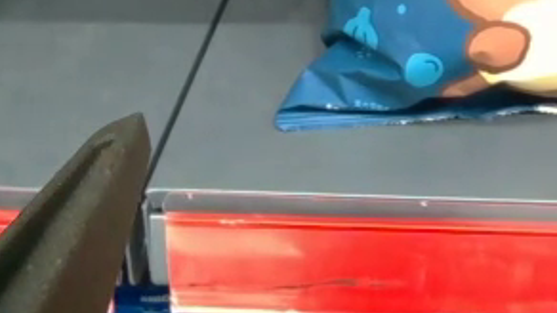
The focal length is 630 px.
line length the spot at pixel (73, 250) to the spot at pixel (329, 308) (cm) = 16.1
the spot at pixel (329, 308) distance from viewpoint (cm) = 23.9
the spot at pixel (350, 88) depth estimate (cm) = 26.3
the spot at pixel (73, 250)-to-spot at pixel (495, 31) depth gap (cm) = 13.2
